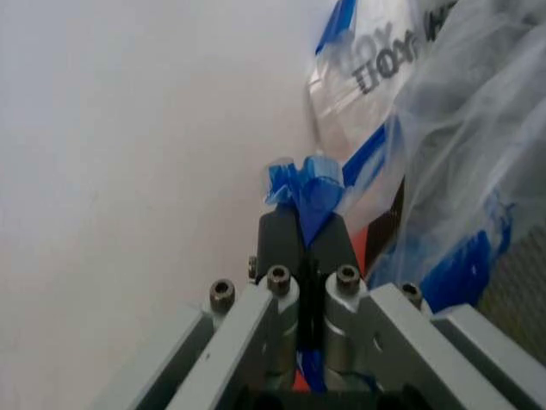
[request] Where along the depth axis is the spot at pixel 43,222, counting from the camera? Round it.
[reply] 0.36 m
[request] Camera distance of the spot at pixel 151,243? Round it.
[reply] 0.39 m
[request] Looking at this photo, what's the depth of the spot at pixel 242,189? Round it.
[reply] 0.41 m
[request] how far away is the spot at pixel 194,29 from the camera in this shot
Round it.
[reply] 0.36 m
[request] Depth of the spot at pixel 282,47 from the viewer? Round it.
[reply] 0.39 m
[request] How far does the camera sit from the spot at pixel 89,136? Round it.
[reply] 0.35 m
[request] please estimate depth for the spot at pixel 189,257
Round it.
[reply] 0.41 m
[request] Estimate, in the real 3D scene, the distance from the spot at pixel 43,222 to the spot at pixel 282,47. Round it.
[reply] 0.36 m
